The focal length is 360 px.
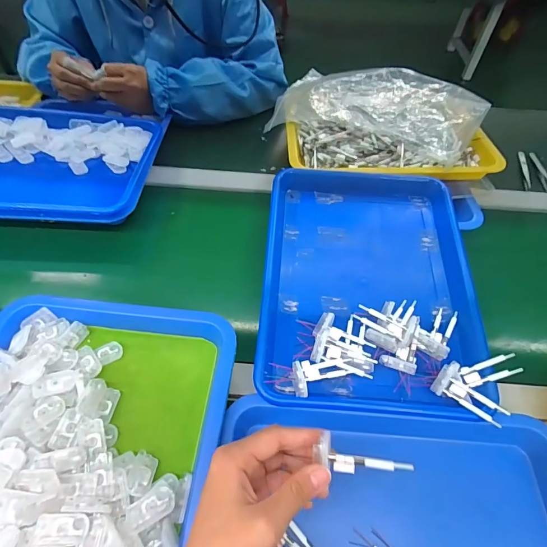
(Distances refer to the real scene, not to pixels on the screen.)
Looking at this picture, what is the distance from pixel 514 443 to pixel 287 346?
247 millimetres

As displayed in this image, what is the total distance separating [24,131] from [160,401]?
52.0 centimetres

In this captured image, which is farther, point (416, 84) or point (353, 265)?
point (416, 84)

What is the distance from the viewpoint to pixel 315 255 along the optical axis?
1.576 feet

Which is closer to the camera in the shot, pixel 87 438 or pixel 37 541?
pixel 37 541

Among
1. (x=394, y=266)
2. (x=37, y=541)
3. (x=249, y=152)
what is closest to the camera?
(x=37, y=541)

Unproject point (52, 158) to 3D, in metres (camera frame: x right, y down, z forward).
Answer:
(-0.355, -0.185, 0.580)

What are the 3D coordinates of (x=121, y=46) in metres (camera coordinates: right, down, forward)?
(-0.311, -0.465, 0.740)

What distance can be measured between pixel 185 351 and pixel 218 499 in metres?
0.199

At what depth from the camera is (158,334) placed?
16.46 inches

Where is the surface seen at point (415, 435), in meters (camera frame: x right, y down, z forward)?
(0.158, 0.181, 0.402)

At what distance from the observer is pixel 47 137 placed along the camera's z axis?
59.3 cm

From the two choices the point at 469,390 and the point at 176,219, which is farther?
the point at 176,219

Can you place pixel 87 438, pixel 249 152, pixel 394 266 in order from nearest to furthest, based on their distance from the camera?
pixel 87 438 < pixel 394 266 < pixel 249 152

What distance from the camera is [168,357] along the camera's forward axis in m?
0.400

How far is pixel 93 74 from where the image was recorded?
62.6cm

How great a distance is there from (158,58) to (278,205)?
487 mm

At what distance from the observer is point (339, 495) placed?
1.248 feet

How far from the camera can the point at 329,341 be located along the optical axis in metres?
0.400

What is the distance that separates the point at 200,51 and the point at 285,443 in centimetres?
75.5

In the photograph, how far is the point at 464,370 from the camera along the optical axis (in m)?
0.379

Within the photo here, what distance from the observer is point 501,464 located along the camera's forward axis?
0.361m

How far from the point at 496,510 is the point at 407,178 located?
0.406 m
